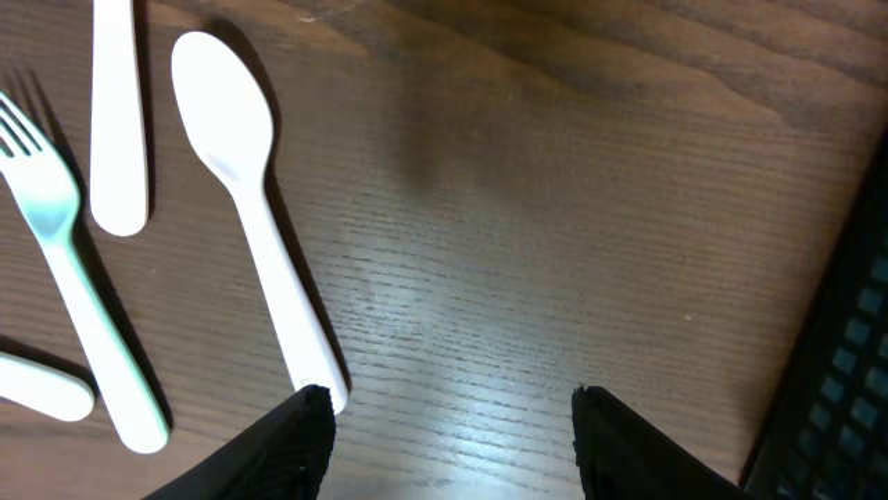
<question>How far left or right should I steer the arm to line up with the white spoon at (x=42, y=388)?</question>
<answer>7.1 inches left</answer>
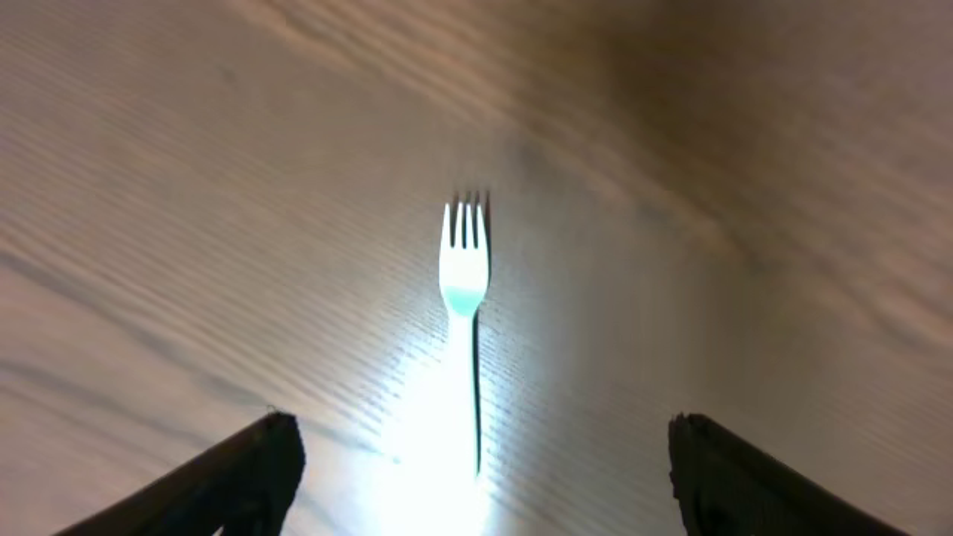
<question>How far left or right should I steer the arm to line up with the fork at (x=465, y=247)?</question>
<answer>0.3 inches left</answer>
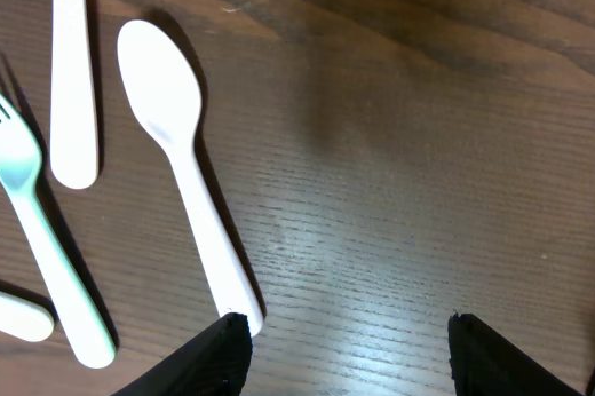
<question>How far left or right should I steer the arm to line up with the white spoon at (x=13, y=315)?</question>
<answer>7.1 inches left</answer>
